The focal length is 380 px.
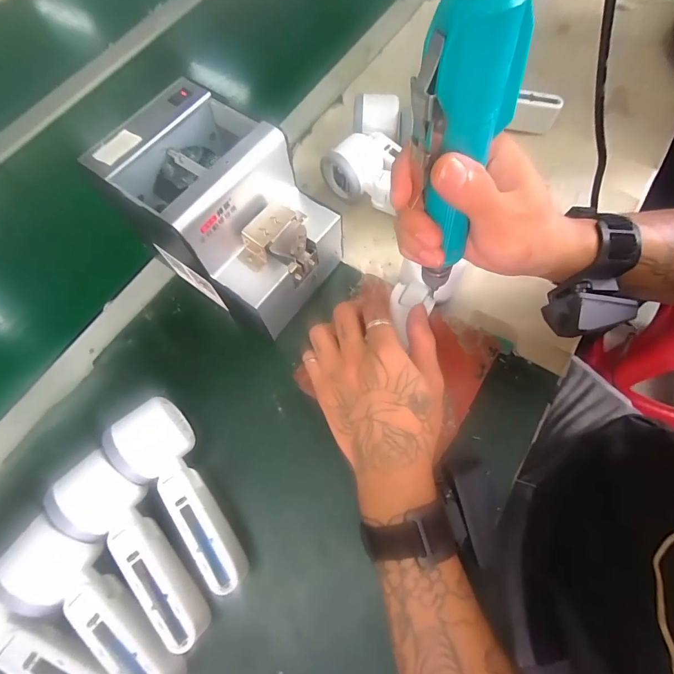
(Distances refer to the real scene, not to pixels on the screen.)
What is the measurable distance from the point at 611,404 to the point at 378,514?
1.227ft

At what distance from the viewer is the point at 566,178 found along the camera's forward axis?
0.449 metres

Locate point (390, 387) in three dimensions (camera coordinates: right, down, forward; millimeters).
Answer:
(39, 36, 277)

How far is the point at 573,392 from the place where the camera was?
1.606 ft

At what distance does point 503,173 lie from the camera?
8.91 inches

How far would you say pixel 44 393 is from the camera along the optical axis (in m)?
0.386

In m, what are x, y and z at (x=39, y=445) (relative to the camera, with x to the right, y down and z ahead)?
(-0.275, 0.100, 0.355)

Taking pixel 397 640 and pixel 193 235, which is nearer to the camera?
pixel 397 640

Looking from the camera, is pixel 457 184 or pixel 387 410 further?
pixel 387 410

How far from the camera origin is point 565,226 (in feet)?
0.851

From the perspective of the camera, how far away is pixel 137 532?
0.305 meters

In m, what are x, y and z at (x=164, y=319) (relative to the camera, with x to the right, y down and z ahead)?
(-0.183, -0.019, 0.406)

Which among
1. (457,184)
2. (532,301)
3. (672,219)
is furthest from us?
(532,301)

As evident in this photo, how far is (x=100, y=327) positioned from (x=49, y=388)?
7.6 cm

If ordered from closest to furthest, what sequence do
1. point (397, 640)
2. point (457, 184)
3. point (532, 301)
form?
1. point (457, 184)
2. point (397, 640)
3. point (532, 301)

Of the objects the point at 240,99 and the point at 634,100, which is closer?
the point at 634,100

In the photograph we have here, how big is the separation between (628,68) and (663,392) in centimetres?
89.7

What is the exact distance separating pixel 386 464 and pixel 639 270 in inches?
9.43

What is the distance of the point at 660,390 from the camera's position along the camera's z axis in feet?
3.405

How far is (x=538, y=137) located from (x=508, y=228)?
34.5cm

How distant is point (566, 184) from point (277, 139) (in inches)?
13.48

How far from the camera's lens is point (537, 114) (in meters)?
0.456

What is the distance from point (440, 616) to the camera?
241 millimetres
